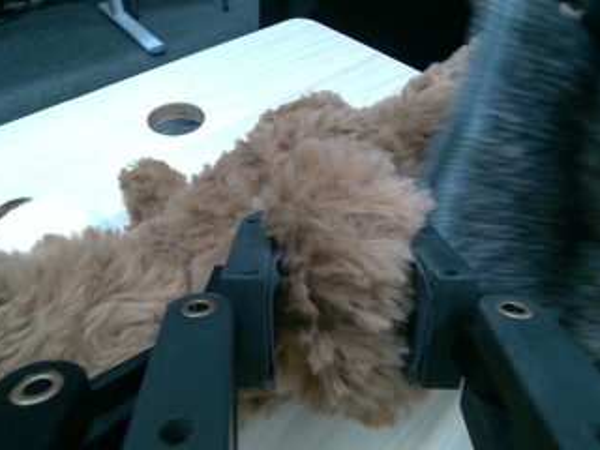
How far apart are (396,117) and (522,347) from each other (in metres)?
0.12

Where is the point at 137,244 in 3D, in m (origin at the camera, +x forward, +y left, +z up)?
(0.112, 0.045, -0.005)

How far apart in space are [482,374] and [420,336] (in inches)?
0.58

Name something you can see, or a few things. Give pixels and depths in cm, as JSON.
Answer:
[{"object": "furry limb", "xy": [340, 254], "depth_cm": 8.7}]

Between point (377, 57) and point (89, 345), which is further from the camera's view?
point (377, 57)

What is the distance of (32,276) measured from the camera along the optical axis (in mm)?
95

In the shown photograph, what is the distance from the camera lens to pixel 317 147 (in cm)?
10.1

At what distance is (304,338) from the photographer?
87mm

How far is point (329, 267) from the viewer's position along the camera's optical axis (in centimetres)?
8.6

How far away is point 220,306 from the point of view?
0.07m

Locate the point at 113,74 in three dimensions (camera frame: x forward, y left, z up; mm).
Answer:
(1546, 716, 579)

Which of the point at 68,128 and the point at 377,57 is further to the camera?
the point at 377,57

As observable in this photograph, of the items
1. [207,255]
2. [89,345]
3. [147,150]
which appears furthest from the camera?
[147,150]

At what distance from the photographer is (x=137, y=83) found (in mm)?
395

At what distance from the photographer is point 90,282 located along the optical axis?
3.86 inches

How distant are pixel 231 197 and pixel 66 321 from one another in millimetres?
60

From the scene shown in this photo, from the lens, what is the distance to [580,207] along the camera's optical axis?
0.462 feet
